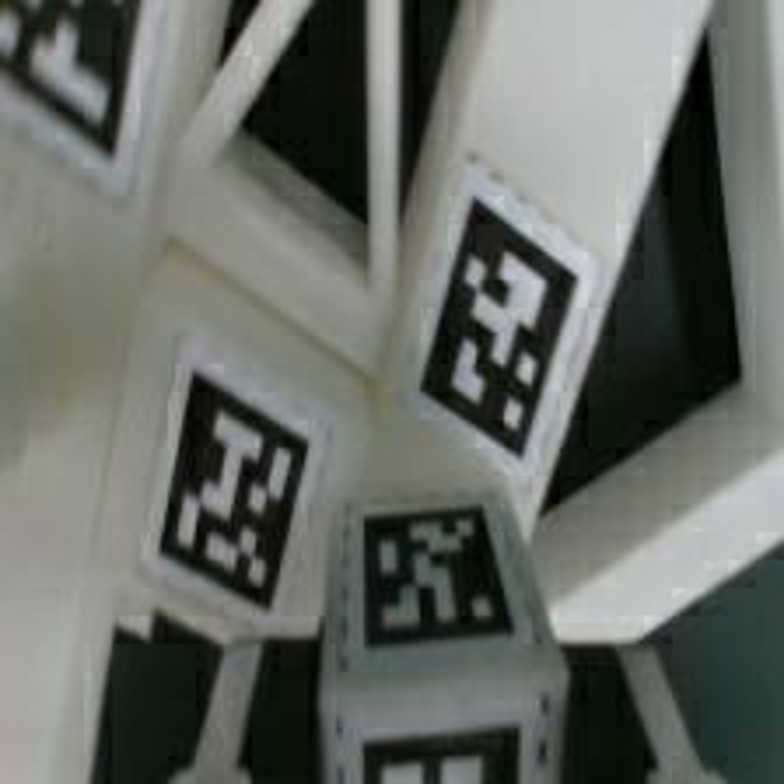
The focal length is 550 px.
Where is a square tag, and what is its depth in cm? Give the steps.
Location: (239, 474)
Opposite edges: (162, 468), (310, 500)
Apparent size = √((310 − 162)² + (500 − 468)²) = 151 px
Physical size ≈ 2.5 cm
Depth = focal length × physical size / apparent size = 550 × 2.5 / 151 = 9.1 cm
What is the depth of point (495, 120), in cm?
8.6
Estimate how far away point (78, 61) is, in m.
0.079
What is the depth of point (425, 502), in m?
0.095
